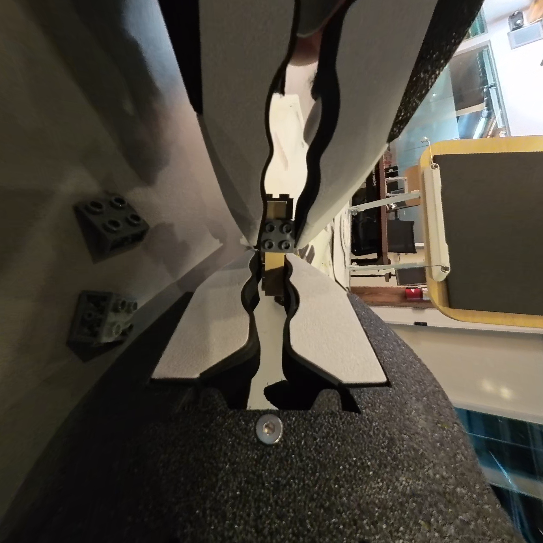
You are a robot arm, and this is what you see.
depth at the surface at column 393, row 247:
245.3 cm.
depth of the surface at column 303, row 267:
11.2 cm.
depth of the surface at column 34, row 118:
6.7 cm.
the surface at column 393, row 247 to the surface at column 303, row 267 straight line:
268.7 cm.
